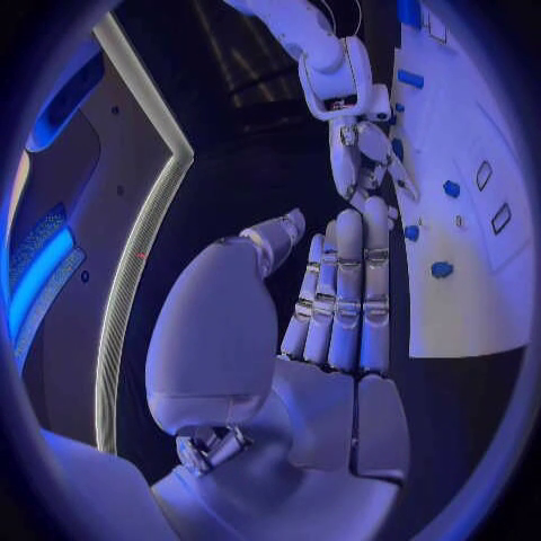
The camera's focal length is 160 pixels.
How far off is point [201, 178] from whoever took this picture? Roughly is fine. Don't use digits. one thousand one hundred ninety-seven millimetres
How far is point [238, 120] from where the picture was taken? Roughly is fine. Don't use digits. one thousand one hundred fifty-two millimetres
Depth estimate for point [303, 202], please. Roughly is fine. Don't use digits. seven hundred ninety-six millimetres
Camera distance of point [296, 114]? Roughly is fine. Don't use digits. nine hundred ninety-nine millimetres
